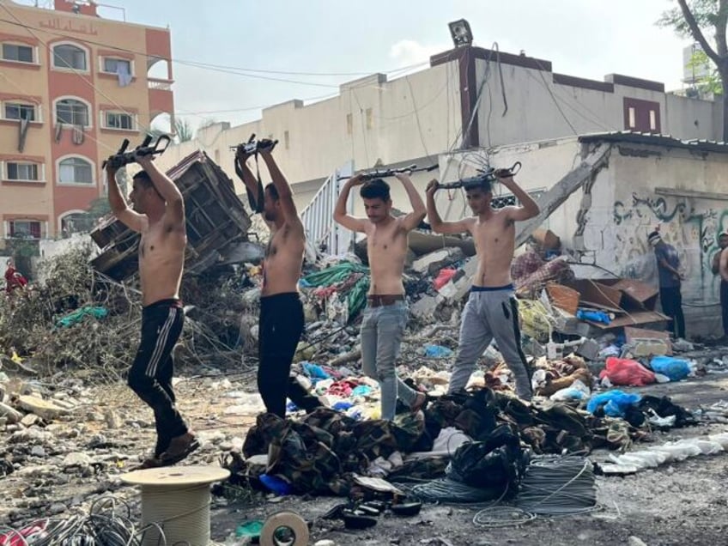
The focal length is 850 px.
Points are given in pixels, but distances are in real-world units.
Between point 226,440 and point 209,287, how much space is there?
6.70 meters

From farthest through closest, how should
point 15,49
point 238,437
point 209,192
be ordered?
point 15,49 > point 209,192 > point 238,437

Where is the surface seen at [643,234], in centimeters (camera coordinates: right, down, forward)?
(504, -69, 1527)

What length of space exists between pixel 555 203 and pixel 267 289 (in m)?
8.93

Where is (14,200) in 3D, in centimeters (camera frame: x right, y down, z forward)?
(-1650, -342, 3997)

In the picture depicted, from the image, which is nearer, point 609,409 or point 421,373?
point 609,409

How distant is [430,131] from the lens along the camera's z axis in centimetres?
2389

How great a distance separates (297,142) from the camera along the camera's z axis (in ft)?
98.6

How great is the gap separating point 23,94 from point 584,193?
33145mm

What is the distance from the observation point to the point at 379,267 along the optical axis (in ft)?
20.5

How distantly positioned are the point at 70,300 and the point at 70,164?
31605 mm

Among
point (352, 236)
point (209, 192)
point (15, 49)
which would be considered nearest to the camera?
point (209, 192)

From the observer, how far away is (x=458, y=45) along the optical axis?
71.8 ft

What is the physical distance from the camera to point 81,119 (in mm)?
42406

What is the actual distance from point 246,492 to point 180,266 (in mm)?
1687

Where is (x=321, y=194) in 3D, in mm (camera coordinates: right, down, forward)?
(-887, -1640, 17688)

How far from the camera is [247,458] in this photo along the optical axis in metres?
5.30

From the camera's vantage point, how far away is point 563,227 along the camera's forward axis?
15180mm

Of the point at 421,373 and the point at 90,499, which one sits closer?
the point at 90,499

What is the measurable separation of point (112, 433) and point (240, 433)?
1115 millimetres

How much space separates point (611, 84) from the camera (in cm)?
2677

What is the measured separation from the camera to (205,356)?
11.7 metres

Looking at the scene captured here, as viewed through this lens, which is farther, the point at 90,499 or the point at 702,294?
the point at 702,294
